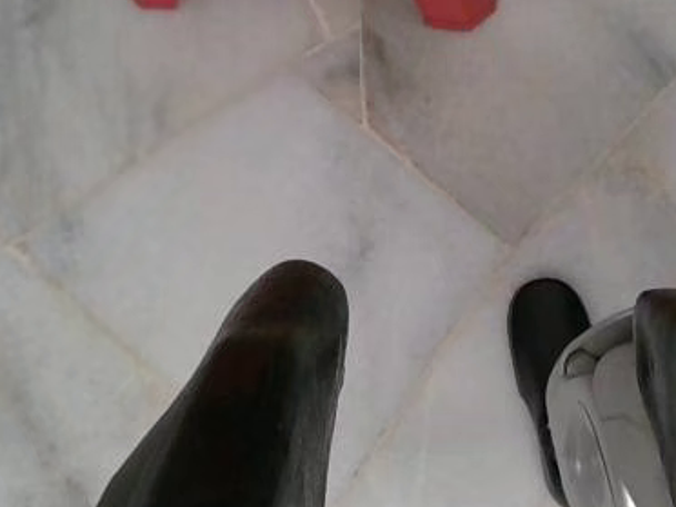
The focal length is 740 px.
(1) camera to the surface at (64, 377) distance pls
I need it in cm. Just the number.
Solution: 71.0
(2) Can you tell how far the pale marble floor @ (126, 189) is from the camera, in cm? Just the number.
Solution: 70.4
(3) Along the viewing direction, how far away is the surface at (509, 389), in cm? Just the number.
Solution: 62.0
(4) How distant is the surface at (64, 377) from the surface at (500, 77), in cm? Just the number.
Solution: 47.7
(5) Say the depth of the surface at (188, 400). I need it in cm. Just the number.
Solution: 7.0
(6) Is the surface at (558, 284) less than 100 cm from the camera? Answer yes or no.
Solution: yes
